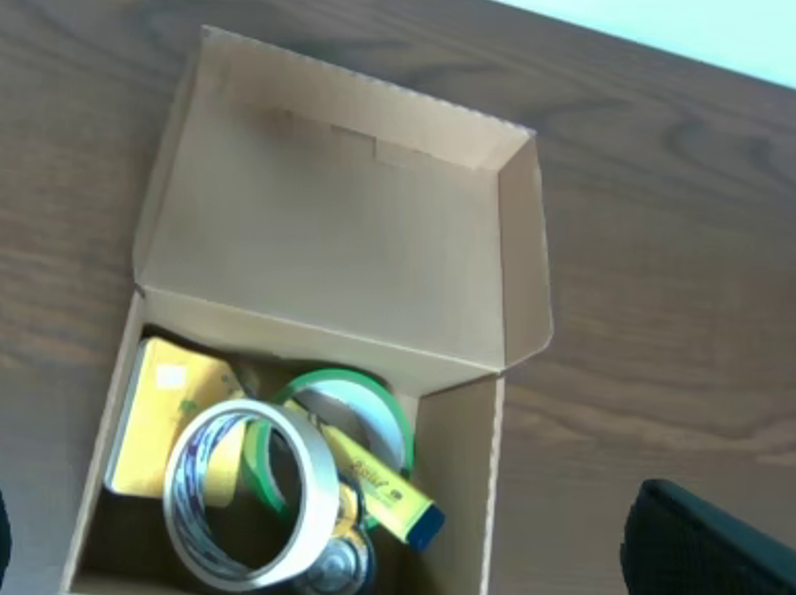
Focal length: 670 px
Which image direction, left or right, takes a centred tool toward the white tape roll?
Left
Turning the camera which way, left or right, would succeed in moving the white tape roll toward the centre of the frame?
Left
